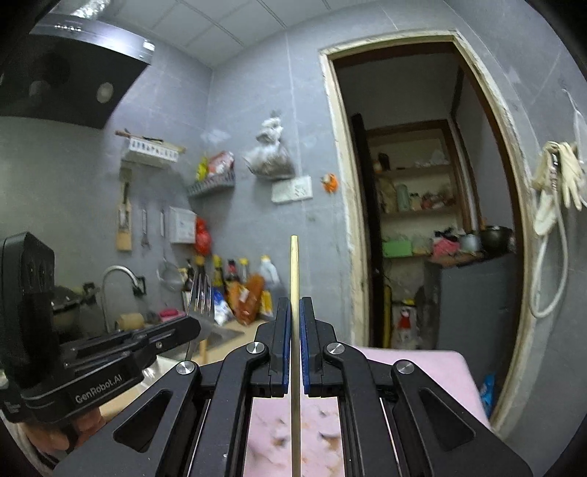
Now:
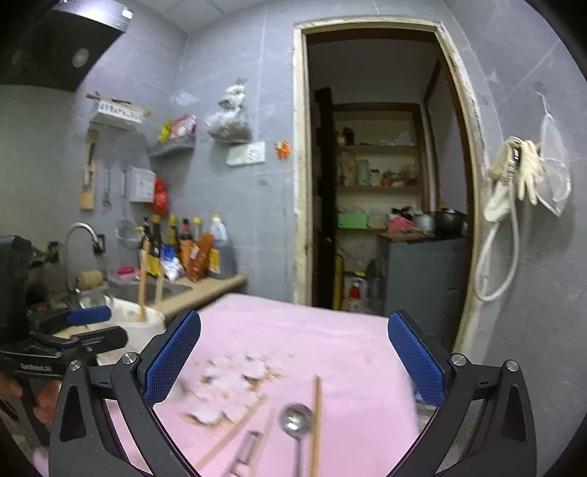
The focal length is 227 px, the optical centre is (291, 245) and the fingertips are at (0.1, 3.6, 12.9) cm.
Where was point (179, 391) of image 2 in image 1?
[250, 455]
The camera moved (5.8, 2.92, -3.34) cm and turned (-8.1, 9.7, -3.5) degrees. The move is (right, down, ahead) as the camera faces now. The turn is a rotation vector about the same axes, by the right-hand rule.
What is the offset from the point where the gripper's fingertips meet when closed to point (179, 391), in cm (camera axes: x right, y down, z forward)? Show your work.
Match in image 1: (250, 455)
Lens distortion: too large to triangulate
Estimated depth: about 24.2 cm
Right of the camera: about -15.8 cm
Down from the camera: about 20.7 cm
From the fingertips = (right, down, depth) - fingertips = (-15.8, 20.7, 24.2) - (0.1, 3.6, 12.9) = (-15.9, 17.1, 11.3) cm
Between the fingers? no
